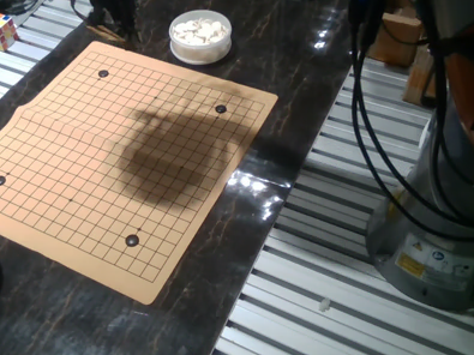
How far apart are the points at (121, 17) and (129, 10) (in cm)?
3.3
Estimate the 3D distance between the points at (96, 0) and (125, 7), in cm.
6.4
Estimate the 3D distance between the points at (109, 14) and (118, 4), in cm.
2.9
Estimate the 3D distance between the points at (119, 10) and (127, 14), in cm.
3.8
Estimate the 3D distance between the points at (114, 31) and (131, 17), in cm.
5.5
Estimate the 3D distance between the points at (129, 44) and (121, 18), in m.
0.052
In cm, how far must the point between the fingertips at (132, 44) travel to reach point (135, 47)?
1.6
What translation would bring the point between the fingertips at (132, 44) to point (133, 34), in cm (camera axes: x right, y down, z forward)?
0.3, -1.4, -1.1
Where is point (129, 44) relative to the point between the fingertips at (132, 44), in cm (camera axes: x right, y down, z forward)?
-0.3, 0.5, -2.3
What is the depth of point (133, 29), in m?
0.829
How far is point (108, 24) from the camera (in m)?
0.758
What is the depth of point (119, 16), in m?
0.781
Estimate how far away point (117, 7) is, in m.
0.769
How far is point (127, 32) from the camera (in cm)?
81.2
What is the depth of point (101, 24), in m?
0.743
